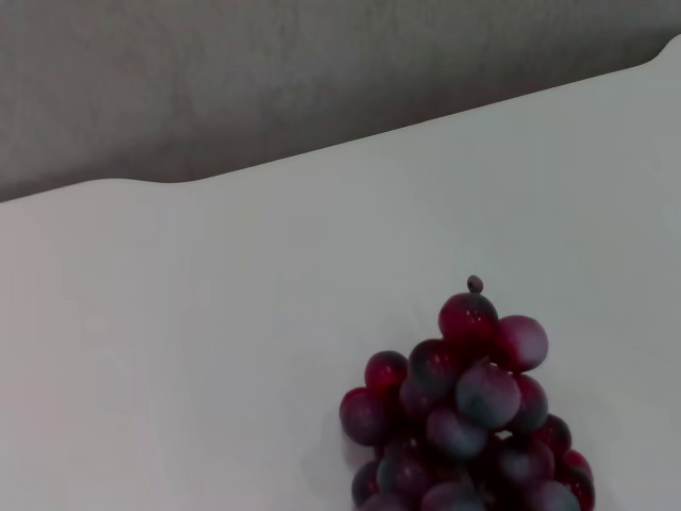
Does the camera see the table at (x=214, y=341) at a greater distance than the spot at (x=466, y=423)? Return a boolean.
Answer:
True
